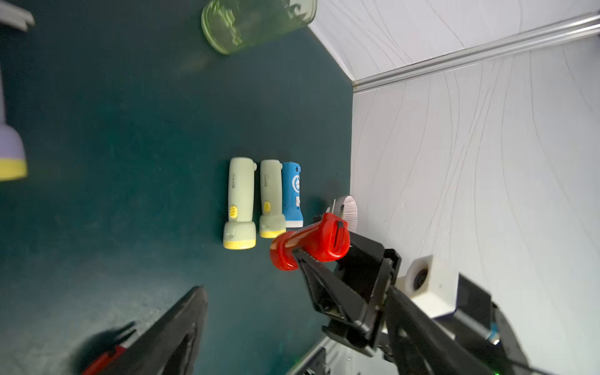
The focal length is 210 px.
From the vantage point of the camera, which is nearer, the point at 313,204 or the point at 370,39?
the point at 313,204

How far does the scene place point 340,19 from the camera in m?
0.505

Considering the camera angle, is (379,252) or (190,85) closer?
(379,252)

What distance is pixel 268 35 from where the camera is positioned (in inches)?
10.19

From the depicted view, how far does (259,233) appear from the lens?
0.350m

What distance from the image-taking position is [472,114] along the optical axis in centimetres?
57.5

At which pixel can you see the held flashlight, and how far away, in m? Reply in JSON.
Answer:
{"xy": [311, 242], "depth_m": 0.200}

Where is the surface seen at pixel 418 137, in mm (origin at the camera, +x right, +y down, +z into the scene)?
(374, -125, 644)

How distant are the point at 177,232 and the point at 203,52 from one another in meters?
0.225

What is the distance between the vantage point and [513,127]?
20.64 inches

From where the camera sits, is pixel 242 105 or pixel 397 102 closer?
pixel 242 105

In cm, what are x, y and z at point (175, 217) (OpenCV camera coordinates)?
(-14.7, 4.2, 25.5)

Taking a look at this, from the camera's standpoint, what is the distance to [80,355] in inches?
7.43

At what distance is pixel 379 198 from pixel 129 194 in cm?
65.1

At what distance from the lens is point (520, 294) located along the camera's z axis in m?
0.488

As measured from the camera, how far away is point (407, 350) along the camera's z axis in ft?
0.271

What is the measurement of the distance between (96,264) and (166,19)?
0.851ft

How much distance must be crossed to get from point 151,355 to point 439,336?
0.290ft
